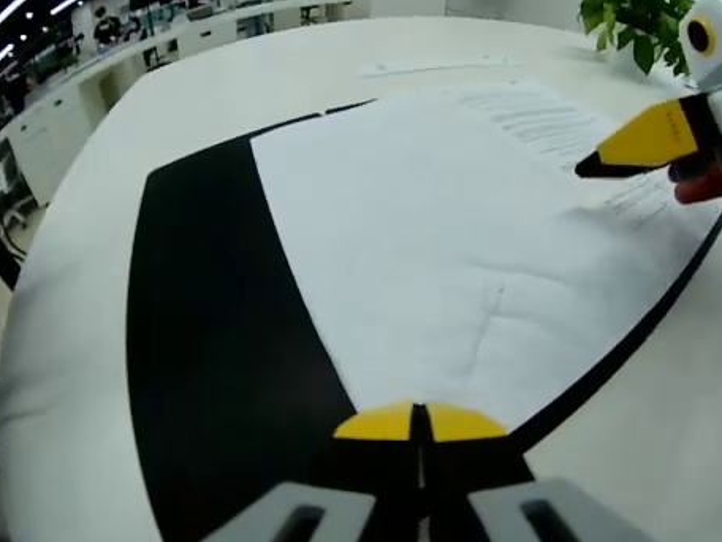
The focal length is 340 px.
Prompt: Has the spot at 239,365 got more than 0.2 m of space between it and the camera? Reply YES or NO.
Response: NO

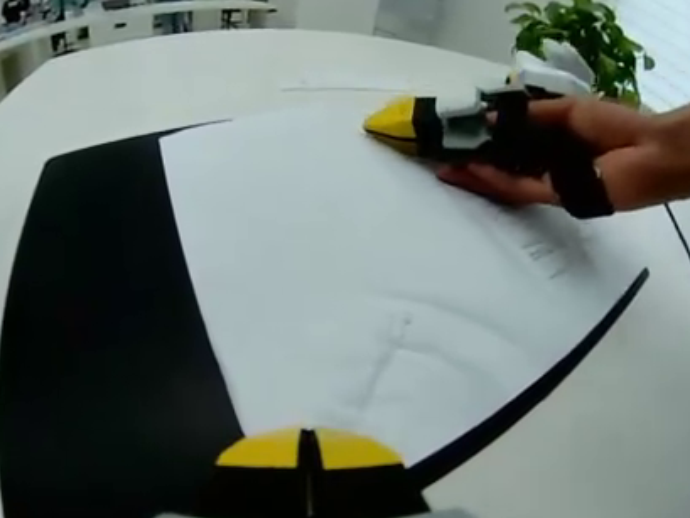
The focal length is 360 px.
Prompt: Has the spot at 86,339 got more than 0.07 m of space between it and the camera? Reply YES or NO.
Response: YES

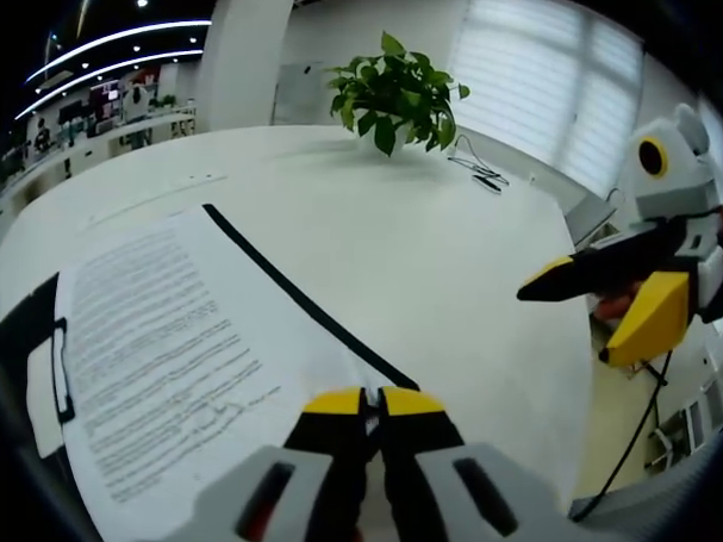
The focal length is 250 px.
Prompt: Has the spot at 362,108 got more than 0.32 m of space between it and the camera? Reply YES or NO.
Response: YES

